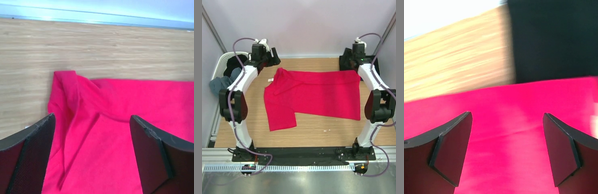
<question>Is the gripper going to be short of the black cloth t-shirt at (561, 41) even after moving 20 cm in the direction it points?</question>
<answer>No.</answer>
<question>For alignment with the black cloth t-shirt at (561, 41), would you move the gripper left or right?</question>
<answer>Right.</answer>
